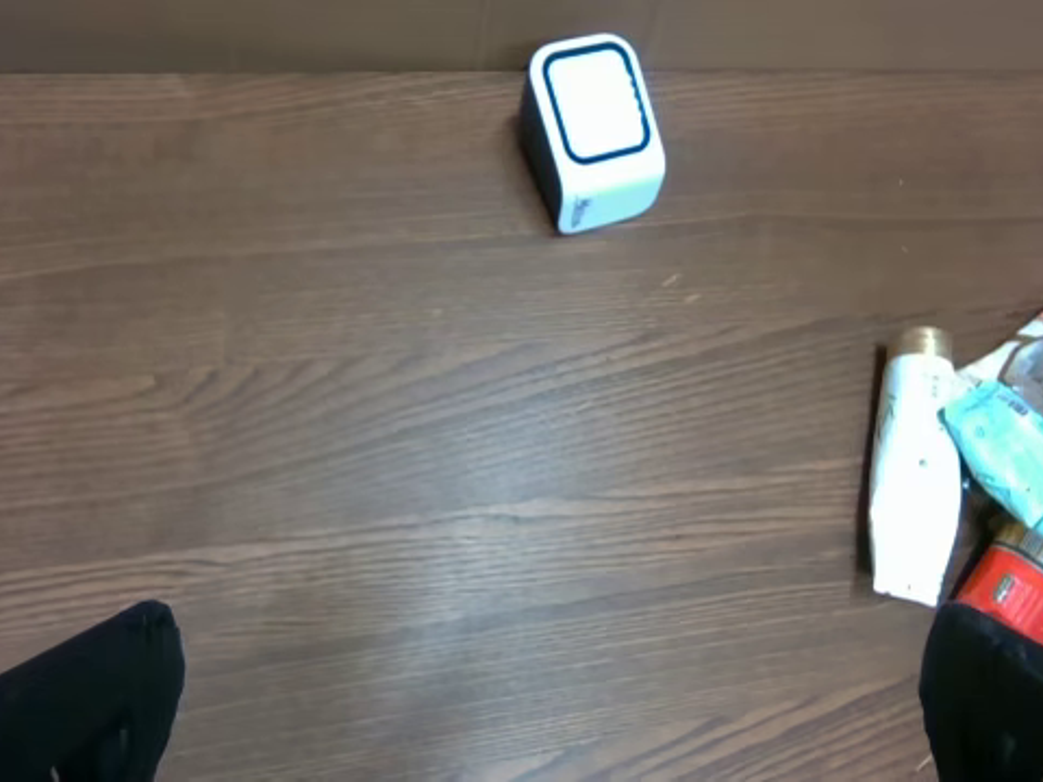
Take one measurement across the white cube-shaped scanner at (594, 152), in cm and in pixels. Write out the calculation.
Physical span ~ 13.8 cm
Edge pixels: (563, 42), (614, 221)
Span in pixels = sqrt((614 - 563)**2 + (221 - 42)**2) = 186 px
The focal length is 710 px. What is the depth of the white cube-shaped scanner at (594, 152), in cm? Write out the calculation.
Depth = focal length * physical span / span in pixels = 710 * 13.8 / 186 = 52.7 cm
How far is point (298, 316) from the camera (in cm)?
51.9
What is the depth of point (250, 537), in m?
0.468
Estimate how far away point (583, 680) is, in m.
0.477
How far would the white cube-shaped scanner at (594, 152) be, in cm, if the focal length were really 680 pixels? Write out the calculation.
Depth = focal length * physical span / span in pixels = 680 * 13.8 / 186 = 50.5 cm
